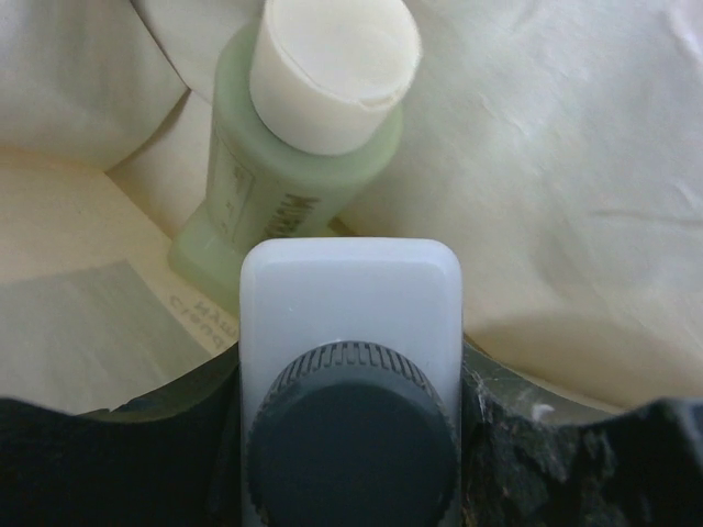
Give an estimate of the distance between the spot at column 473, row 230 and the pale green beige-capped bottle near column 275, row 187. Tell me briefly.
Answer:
About 4.2 in apart.
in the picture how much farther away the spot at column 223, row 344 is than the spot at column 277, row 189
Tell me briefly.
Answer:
Depth difference is 4.2 in.
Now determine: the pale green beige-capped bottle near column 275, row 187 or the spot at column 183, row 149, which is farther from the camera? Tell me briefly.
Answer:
The spot at column 183, row 149 is the more distant one.
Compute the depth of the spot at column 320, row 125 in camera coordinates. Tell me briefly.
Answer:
It's 5.2 in away.
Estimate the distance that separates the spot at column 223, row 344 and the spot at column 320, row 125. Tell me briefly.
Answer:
The distance is about 6.8 in.
